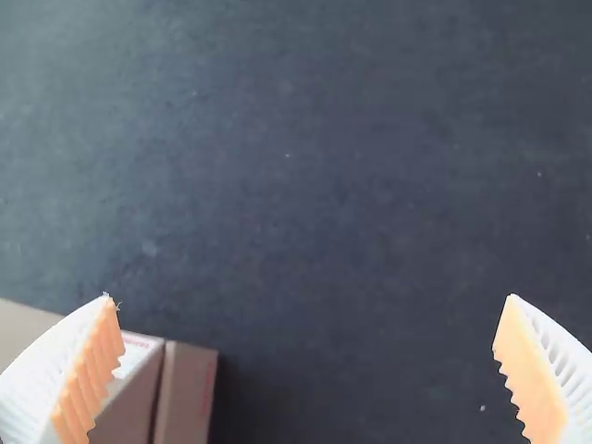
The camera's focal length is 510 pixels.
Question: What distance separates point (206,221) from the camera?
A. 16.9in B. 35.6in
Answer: A.

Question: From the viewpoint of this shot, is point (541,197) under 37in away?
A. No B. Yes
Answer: B.

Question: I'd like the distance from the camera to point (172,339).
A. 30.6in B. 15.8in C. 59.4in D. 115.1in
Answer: B.

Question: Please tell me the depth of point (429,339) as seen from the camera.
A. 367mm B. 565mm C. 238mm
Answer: A.

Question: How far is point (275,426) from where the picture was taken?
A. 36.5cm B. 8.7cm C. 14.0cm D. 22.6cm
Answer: A.

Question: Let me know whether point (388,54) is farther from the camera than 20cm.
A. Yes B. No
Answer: A.

